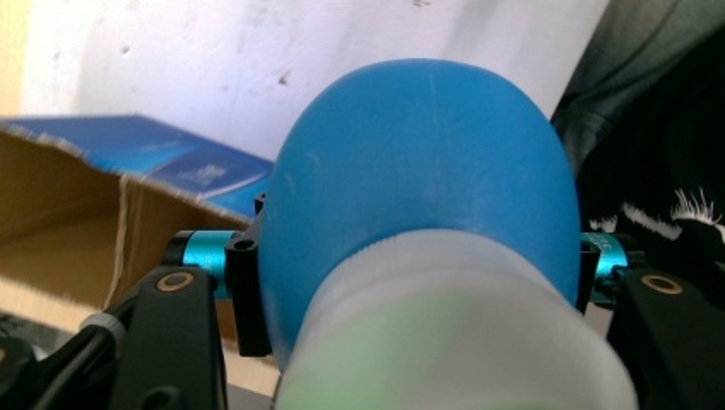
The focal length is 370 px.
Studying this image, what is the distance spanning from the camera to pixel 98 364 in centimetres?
7.4

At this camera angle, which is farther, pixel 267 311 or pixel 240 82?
pixel 240 82

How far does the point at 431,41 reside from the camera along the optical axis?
34.7 cm

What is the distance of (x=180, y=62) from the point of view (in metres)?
0.36

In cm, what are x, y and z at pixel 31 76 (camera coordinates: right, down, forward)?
(-32.9, -12.9, 36.7)

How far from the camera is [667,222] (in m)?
0.38

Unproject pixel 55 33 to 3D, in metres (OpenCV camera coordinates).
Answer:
(-0.296, -0.166, 0.355)

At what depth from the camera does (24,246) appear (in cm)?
27.2

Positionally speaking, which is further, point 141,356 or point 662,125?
point 662,125

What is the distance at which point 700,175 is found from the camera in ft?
1.17

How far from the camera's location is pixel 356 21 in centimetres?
34.4

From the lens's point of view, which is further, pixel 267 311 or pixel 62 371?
pixel 267 311

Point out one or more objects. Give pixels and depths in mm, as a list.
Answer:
- carton [76, 195]: 324 mm
- blue bottle [428, 163]: 81 mm

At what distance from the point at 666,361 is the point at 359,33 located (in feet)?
1.13

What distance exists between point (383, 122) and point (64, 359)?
81 mm

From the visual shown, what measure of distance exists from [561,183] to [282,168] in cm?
6.9

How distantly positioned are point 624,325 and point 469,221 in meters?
0.04

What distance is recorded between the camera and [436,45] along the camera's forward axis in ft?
1.14
